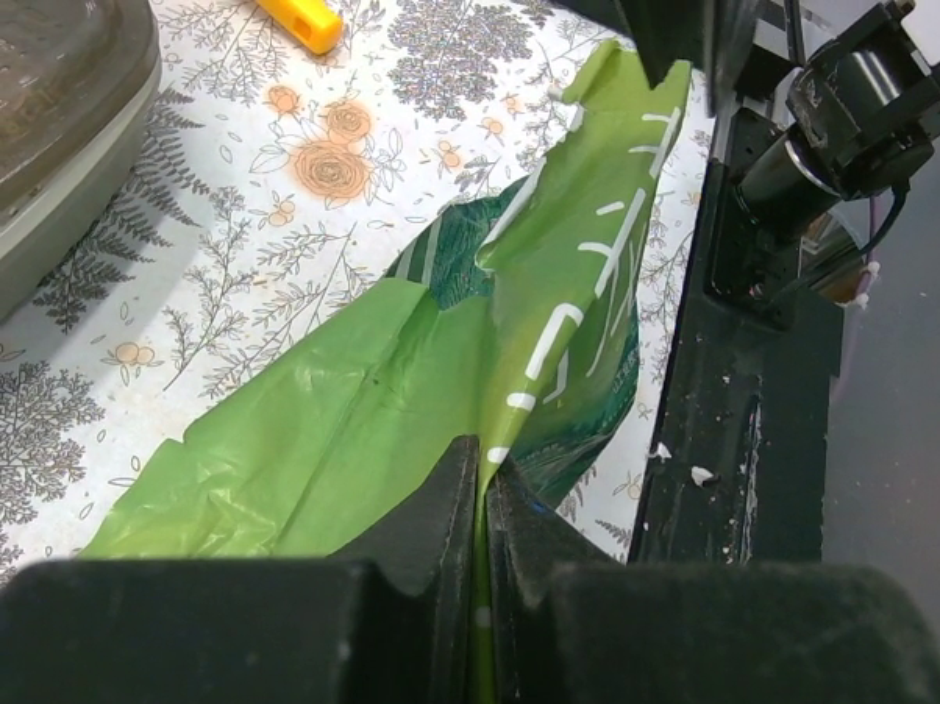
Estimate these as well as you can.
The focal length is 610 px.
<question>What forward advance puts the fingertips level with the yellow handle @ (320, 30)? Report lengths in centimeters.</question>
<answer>32.0 cm</answer>
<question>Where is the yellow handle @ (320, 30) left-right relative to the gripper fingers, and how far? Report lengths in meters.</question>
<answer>0.103 m left</answer>
